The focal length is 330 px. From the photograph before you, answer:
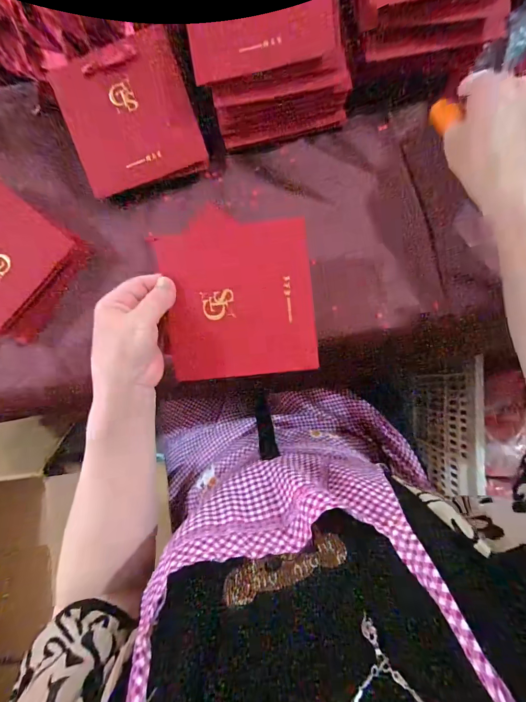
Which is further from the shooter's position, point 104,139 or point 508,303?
point 104,139

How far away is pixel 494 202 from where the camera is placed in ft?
1.046

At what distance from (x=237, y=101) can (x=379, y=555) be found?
0.439 m

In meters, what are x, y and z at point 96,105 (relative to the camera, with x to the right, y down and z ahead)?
(-0.182, -0.268, 0.364)

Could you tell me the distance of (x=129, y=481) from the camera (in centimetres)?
28.7

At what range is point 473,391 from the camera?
719mm

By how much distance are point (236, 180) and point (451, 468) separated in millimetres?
819

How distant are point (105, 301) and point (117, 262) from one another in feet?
0.475

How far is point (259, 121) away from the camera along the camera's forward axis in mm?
374

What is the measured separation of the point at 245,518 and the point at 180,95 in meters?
0.429

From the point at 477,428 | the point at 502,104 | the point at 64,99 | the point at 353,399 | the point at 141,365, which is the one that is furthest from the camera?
the point at 477,428

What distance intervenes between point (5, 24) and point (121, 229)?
25.2 centimetres

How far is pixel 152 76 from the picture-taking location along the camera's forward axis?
0.359 m

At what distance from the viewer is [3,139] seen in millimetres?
426

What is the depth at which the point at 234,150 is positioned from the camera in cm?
38.5

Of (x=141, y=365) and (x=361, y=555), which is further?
(x=141, y=365)

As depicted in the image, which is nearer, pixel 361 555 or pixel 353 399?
pixel 361 555

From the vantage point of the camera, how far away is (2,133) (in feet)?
1.415

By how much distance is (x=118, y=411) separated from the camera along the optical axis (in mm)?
274

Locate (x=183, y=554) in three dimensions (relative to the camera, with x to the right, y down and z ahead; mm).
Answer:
(-56, 142, 232)

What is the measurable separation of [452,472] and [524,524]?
67.8cm

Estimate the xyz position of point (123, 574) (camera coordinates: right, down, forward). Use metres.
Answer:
(-0.125, 0.201, 0.300)

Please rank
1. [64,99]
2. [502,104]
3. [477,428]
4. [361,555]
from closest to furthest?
1. [361,555]
2. [502,104]
3. [64,99]
4. [477,428]
